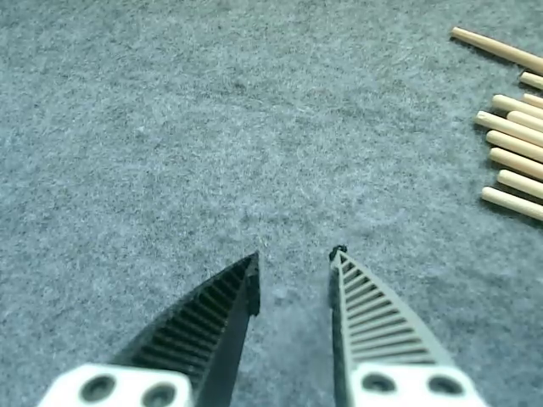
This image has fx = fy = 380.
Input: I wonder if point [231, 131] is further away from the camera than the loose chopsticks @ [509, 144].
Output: yes
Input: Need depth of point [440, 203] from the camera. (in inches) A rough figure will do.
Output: It's roughly 7 inches from the lens.
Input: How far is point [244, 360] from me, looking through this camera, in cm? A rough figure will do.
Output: Point [244, 360] sits about 16 centimetres away.
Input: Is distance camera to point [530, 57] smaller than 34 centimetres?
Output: yes
